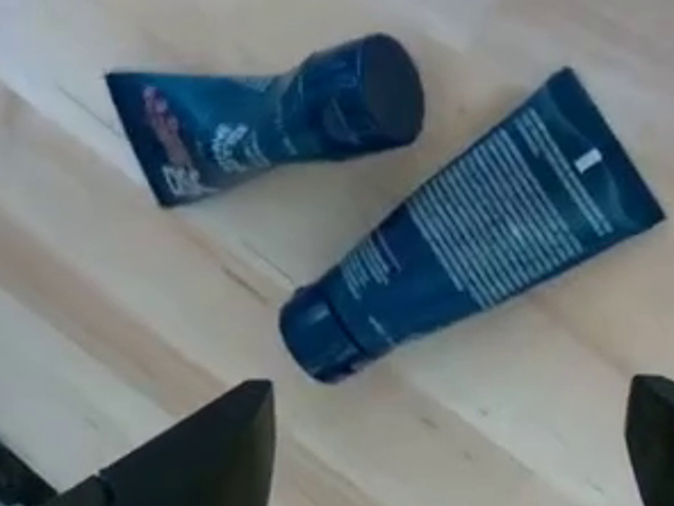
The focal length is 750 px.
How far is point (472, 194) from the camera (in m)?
0.194
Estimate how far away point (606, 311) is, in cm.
20.1
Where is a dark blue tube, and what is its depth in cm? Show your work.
Pixel: (540, 197)
Opposite edges: (291, 353), (616, 142)
Size in pixels = √((616 − 291)² + (353 − 142)²) = 387 px
True size ≈ 10.2 cm
Depth = focal length × true size ÷ size in pixels = 750 × 10.2 ÷ 387 = 19.8 cm
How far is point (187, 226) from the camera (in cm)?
24.7
